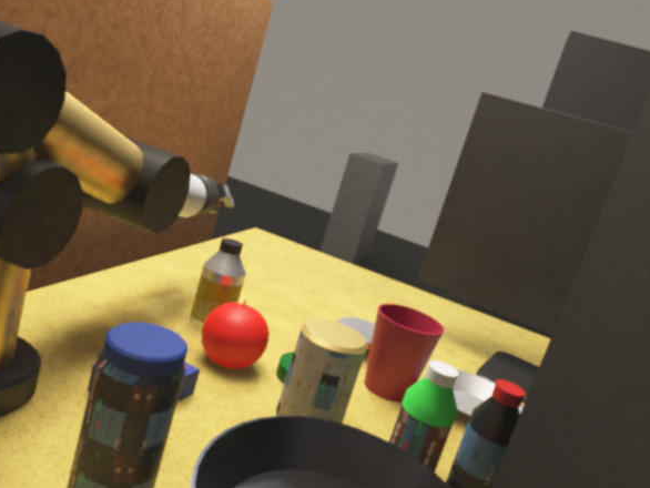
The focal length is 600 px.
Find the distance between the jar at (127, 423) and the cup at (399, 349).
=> about 0.398 meters
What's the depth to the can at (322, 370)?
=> about 0.616 meters
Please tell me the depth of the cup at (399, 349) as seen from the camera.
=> about 0.752 meters
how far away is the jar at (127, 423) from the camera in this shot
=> about 0.429 meters
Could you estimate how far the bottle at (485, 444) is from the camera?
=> about 0.594 meters
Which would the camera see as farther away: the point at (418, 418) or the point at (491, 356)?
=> the point at (491, 356)
